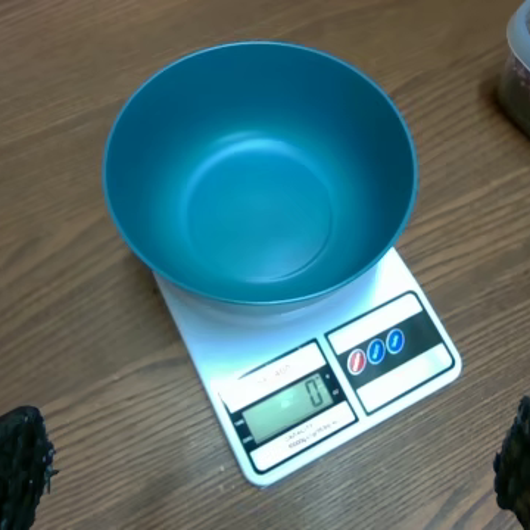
- fingertips to the blue bowl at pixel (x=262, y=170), forward component along the tool axis only (meters)? Number only.
= 0.247
- Robot self-check: advance 0.3 m in gripper direction; still short of the white scale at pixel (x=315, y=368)?
= No
- The blue bowl sits on which side of the fingers, left or right?
= left
- Looking at this frame, should the TCP go left to align with the white scale?
= No
